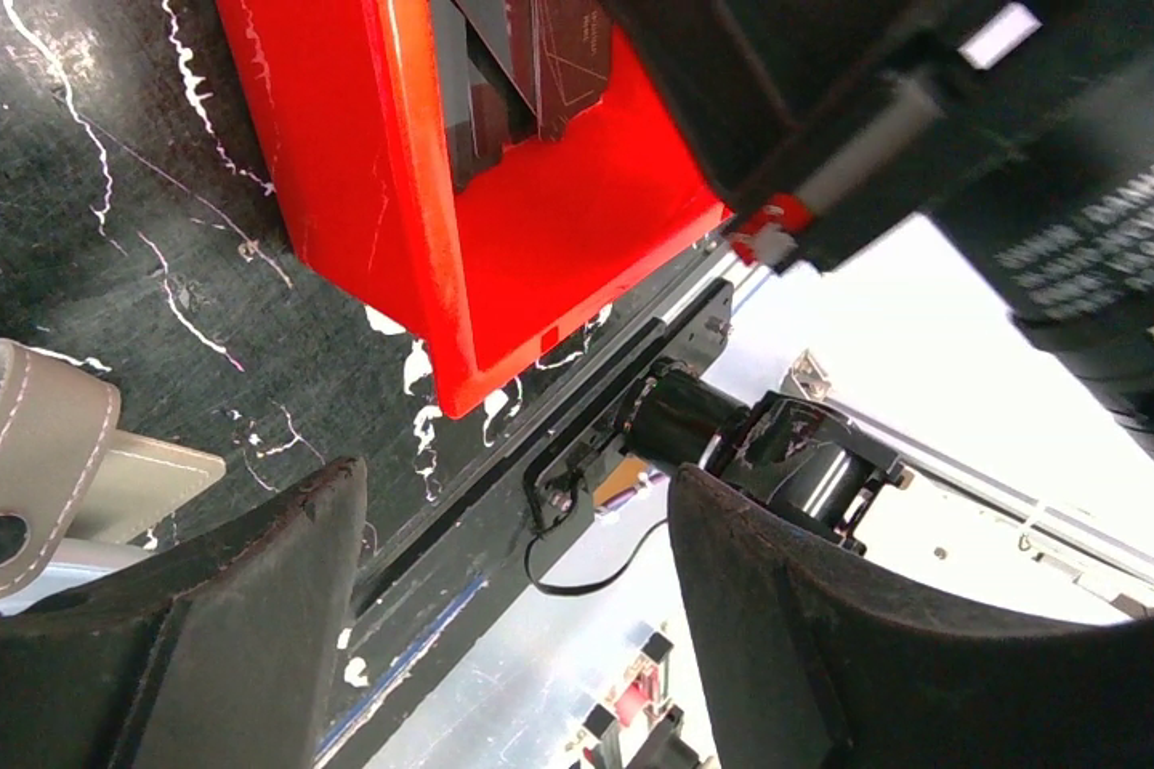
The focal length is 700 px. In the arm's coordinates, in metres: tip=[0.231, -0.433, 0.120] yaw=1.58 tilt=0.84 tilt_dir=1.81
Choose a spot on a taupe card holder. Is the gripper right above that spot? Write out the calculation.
Taupe card holder: at (0, 460)
Where the gripper would land: (253, 294)
Gap right in the picture: about -0.075 m
Gap up in the picture: about 0.029 m (measured parallel to the ground, though from here the point appears below the landing spot)
Picture right, in the arm's axes = (cos(yaw), sin(yaw)) = (cos(1.58), sin(1.58)) = (-0.009, 1.000)
Picture up, in the arm's axes = (-sin(yaw), cos(yaw)) = (-1.000, -0.009)
Move = gap right * picture right + gap up * picture up = -0.075 * (-0.009, 1.000) + 0.029 * (-1.000, -0.009) = (-0.028, -0.075) m
New position = tip + move = (0.231, -0.433) + (-0.028, -0.075) = (0.203, -0.508) m
Distance to move = sqrt((-0.028)^2 + (-0.075)^2) = 0.080 m
Lined up (within 0.02 m)? 0.080 >= 0.02, so no
